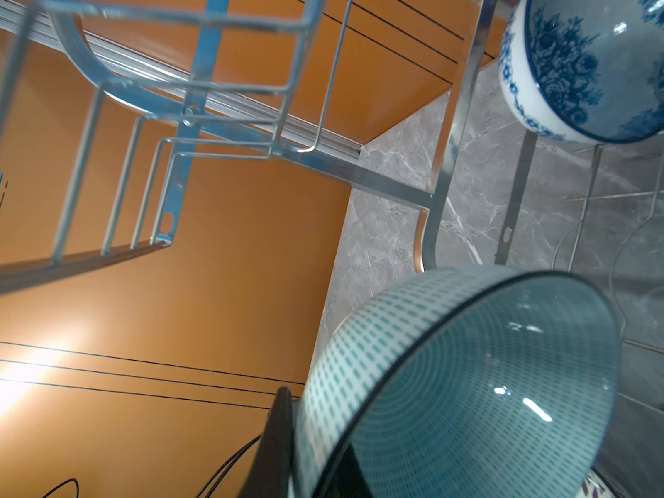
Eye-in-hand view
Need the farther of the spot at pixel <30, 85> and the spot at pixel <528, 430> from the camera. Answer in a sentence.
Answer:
It would be the spot at pixel <30, 85>.
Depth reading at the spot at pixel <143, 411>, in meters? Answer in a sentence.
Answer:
The camera is 0.641 meters from the spot at pixel <143, 411>.
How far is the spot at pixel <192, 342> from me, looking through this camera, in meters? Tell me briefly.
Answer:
Roughly 0.674 meters.
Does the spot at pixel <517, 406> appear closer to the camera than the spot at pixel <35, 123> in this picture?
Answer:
yes
